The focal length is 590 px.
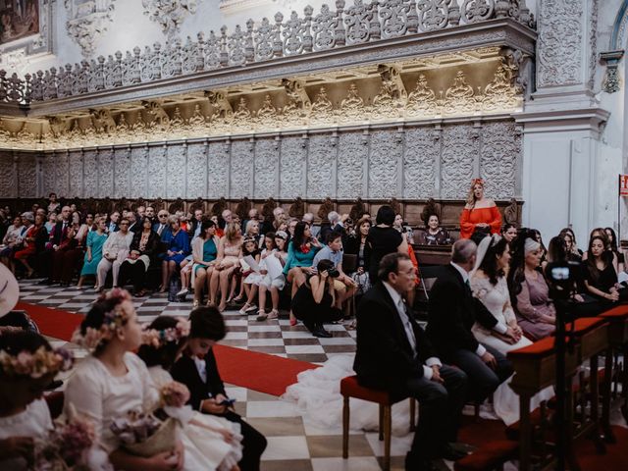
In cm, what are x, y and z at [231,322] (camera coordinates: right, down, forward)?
(-114, 119, 810)

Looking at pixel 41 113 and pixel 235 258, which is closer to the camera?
pixel 235 258

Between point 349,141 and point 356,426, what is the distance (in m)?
8.08

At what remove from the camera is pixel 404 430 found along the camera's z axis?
4.20m

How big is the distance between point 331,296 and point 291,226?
2.68 metres

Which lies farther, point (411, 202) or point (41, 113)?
point (41, 113)

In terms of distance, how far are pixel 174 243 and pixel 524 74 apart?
21.6 feet

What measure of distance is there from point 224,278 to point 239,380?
3694mm

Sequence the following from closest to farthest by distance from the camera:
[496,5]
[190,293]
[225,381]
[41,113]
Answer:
[225,381] < [496,5] < [190,293] < [41,113]

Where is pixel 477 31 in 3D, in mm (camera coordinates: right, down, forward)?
(2416, -3011, 8742)

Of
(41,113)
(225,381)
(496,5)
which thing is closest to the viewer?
(225,381)

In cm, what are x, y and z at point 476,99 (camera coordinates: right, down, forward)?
(278, -232, 1011)

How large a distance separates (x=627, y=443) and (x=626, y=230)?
301 inches

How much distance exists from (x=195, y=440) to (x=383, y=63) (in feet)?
27.3

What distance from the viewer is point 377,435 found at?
13.8 ft

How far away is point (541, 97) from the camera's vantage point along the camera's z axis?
923cm

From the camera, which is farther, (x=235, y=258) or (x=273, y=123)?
(x=273, y=123)

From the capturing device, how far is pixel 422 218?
33.1ft

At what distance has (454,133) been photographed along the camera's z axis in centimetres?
1032

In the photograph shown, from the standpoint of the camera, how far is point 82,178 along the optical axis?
1745 centimetres

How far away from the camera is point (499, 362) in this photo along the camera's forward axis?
4.31 m

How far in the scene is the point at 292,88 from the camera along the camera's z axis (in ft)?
39.1

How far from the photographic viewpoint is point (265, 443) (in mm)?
3098
